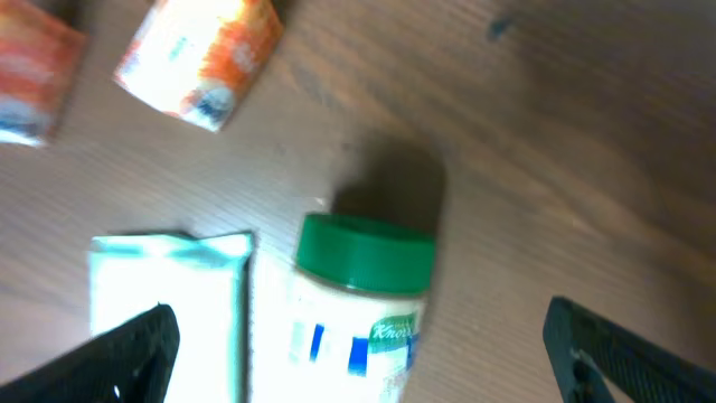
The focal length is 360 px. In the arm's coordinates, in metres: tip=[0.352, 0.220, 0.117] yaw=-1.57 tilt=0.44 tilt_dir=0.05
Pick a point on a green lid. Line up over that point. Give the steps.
Green lid: pixel (364, 253)
Spot straight below the gripper: (357, 285)
Offset right in the image ≈ 0.002 m
Offset up in the image ≈ 0.013 m
Image right, in the arm's axes = (cos(yaw), sin(yaw)) = (cos(-1.57), sin(-1.57)) = (0.001, -1.000)
Image up, in the arm's axes = (-sin(yaw), cos(yaw)) = (1.000, 0.001)
Move = offset right × image right + offset up × image up = 0.002 × (0.001, -1.000) + 0.013 × (1.000, 0.001) = (0.013, -0.002) m
New position = tip + move = (0.352, 0.220) + (0.013, -0.002) = (0.365, 0.218) m
Distance to move = √(0.013² + (-0.002)²) = 0.013 m
Lined up to begin with (within 0.02 m)? 0.013 < 0.02, so yes
